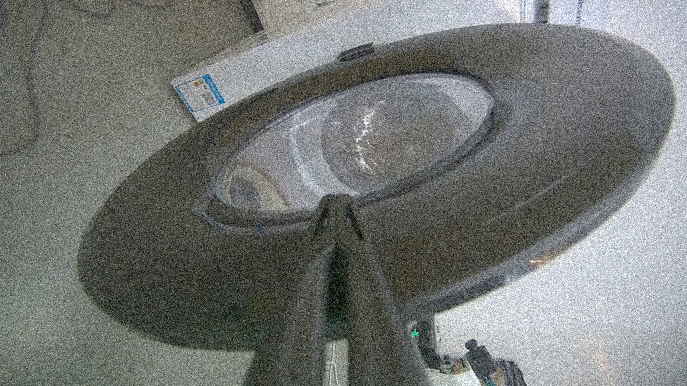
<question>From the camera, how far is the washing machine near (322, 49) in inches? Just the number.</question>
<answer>19</answer>
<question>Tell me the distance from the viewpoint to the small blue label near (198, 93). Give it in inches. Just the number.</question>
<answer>24</answer>
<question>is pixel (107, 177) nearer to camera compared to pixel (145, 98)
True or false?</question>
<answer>true</answer>
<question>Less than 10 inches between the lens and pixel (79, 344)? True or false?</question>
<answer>false</answer>
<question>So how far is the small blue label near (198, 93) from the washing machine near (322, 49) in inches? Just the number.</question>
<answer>13</answer>
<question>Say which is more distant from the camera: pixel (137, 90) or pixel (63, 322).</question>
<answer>pixel (137, 90)</answer>
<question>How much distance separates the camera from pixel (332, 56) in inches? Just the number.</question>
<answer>19</answer>
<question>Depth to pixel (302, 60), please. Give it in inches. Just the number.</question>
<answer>20</answer>
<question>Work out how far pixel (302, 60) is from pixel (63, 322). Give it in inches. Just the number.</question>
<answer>24</answer>
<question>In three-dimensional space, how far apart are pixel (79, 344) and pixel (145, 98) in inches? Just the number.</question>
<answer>19</answer>
